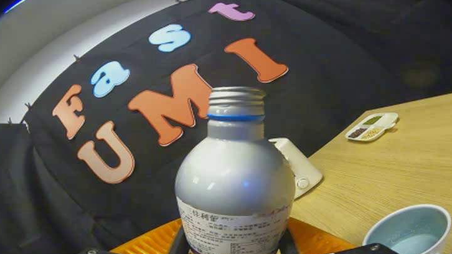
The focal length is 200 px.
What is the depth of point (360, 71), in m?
0.711
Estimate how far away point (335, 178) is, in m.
0.395
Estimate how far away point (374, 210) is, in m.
0.226
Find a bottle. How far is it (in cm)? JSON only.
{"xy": [234, 188], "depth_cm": 8.5}
